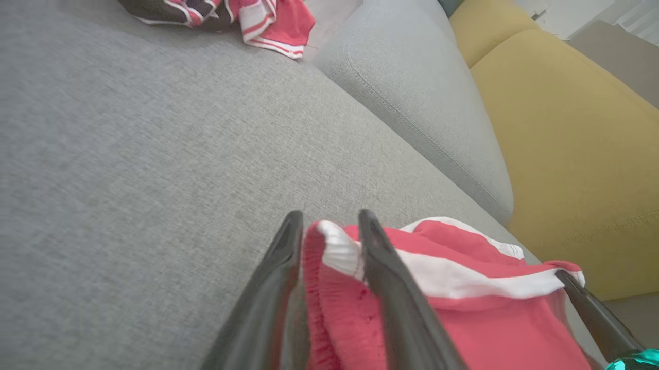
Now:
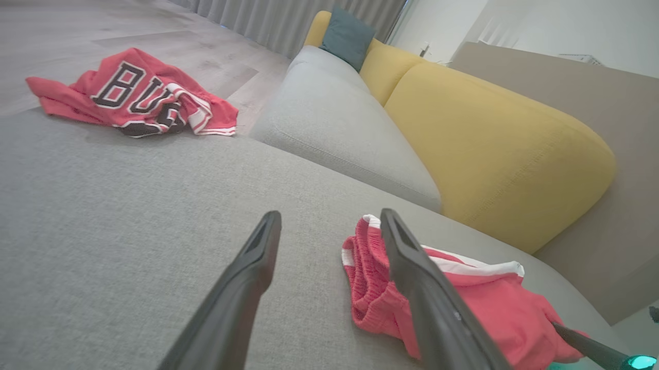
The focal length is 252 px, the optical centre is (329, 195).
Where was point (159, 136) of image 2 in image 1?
[187, 30]
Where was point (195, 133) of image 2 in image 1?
[245, 41]
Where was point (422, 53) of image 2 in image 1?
[535, 17]
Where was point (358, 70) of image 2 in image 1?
[449, 14]
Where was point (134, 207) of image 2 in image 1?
[95, 167]
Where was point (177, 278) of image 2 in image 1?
[141, 357]
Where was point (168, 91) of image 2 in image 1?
out of view
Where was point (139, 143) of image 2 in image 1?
[149, 34]
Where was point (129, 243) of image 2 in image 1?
[60, 255]
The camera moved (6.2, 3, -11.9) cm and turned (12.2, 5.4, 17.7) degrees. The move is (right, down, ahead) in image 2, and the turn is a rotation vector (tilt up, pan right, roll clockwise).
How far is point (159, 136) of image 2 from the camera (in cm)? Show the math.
In image 1: (187, 30)
Lens distortion: small
With the camera's turn undone = (187, 30) rotated by (-12.2, -5.4, -17.7) degrees = (134, 140)
Disparity in x = 134 − 159 = -25 px
Pixels from centre = 134 − 329 = -195 px
Depth = (focal length × move right − pixels from centre × move ahead) / disparity = (252 × 6.2 − (-195) × (-11.9)) / (-25) = (1562.4 − 2320.5) / (-25) = -758.1 / (-25) = 30.3 cm
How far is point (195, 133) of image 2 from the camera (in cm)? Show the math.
In image 1: (245, 41)
Lens distortion: small
With the camera's turn undone = (245, 41) rotated by (-12.2, -5.4, -17.7) degrees = (193, 135)
Disparity in x = 193 − 195 = -2 px, too small to triangulate
Estimated depth ≈ 34.6 cm
